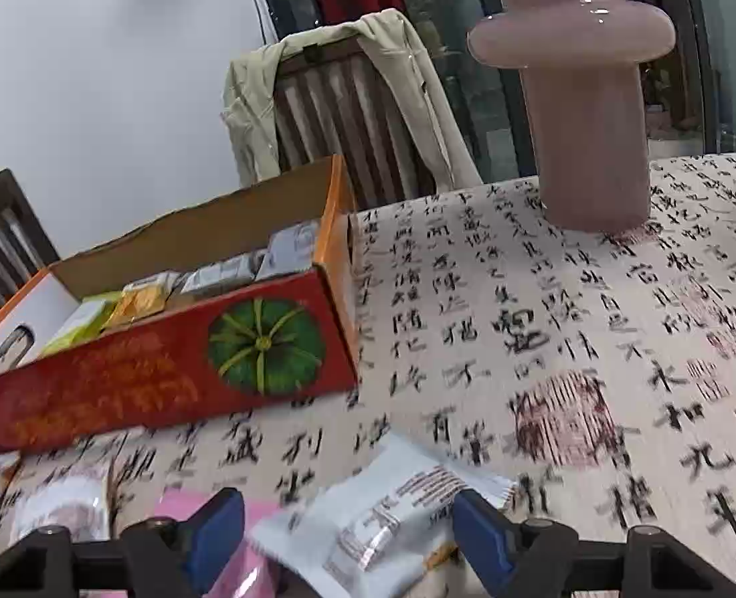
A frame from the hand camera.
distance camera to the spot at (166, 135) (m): 1.58
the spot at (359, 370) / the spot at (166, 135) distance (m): 1.61
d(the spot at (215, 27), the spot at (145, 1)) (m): 0.27
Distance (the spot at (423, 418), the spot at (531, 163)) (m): 1.76
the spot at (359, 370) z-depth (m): 0.26
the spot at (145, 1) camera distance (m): 1.36
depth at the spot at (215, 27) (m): 1.48
